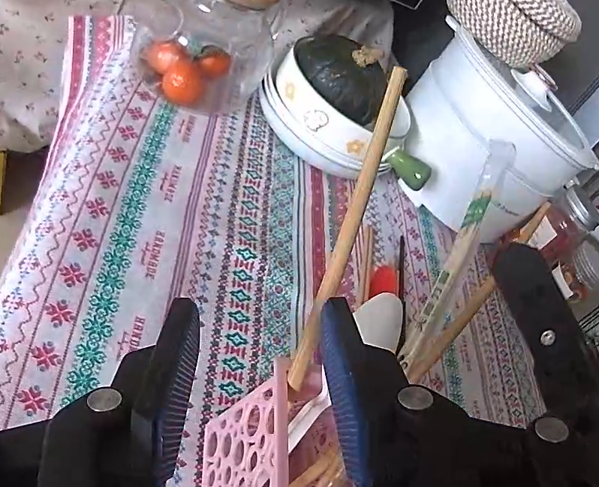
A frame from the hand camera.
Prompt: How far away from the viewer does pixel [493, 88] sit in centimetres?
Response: About 41.9 centimeters.

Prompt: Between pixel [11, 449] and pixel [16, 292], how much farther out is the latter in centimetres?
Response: Roughly 17.4 centimeters farther from the camera.

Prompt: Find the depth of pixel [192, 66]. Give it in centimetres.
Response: Pixel [192, 66] sits about 40.2 centimeters away.

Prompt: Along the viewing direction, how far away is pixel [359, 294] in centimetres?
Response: Estimated at 39.7 centimeters.

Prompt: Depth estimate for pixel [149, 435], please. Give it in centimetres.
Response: 7.6 centimeters or so.

